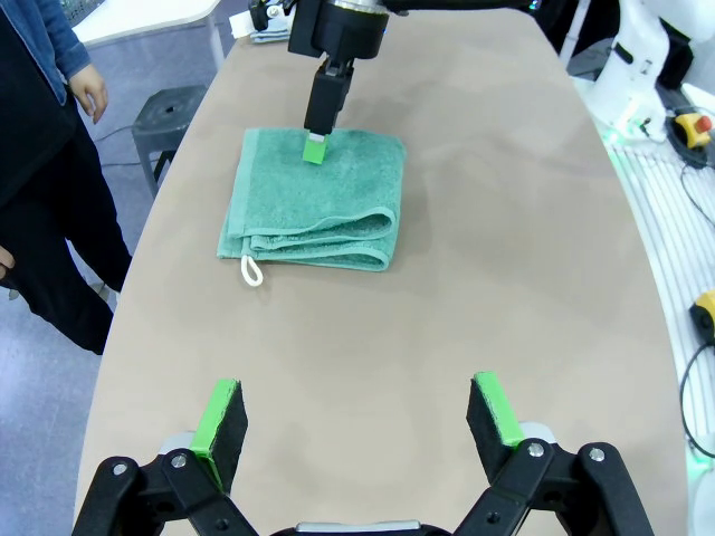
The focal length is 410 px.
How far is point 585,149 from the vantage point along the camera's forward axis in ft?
1.617

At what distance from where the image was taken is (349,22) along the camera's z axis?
1.039ft

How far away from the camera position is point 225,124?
0.504 m

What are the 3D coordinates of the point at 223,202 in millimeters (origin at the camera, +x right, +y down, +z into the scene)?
(-150, -81, 435)

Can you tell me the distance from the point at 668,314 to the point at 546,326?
0.359 metres

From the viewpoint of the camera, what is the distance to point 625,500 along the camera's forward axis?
0.067m

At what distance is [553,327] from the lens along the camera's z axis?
36.1 cm

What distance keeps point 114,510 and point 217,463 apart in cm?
3.3

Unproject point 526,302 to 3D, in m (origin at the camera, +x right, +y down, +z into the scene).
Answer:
(0.167, 0.027, 0.376)

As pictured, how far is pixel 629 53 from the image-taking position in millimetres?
577

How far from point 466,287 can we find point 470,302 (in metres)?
0.016

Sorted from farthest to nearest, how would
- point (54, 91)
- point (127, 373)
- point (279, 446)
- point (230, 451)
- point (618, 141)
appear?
point (618, 141) > point (54, 91) > point (127, 373) > point (279, 446) > point (230, 451)

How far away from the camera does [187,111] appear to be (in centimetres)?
123.6

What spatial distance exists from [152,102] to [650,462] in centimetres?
165.5

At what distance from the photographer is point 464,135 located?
492mm

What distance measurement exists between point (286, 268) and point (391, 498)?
0.232m

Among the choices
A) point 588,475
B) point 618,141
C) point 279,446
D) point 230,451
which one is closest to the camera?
point 588,475

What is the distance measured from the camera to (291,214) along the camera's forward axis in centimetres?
40.5

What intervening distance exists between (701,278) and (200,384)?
80.9cm

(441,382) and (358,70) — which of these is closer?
(441,382)

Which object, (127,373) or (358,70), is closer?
(127,373)

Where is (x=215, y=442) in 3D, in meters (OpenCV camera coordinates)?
(-0.038, 0.045, 0.097)

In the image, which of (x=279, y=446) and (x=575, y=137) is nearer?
(x=279, y=446)
